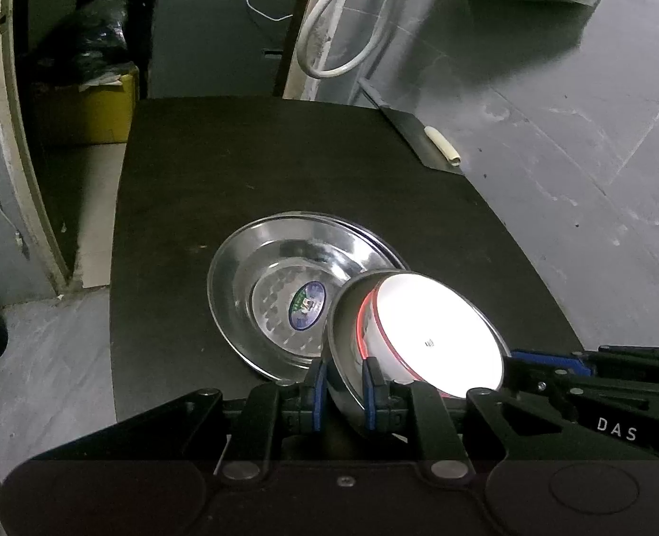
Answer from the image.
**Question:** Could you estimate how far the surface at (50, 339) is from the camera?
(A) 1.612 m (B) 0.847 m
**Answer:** B

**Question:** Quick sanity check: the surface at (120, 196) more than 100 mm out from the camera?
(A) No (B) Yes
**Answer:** B

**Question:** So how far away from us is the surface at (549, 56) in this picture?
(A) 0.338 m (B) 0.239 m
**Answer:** A

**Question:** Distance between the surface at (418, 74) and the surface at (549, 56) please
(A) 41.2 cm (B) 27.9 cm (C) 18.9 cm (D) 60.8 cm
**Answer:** B

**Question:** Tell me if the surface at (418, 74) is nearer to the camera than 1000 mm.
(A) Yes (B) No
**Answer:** A

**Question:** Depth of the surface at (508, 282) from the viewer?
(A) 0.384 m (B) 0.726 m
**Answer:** A

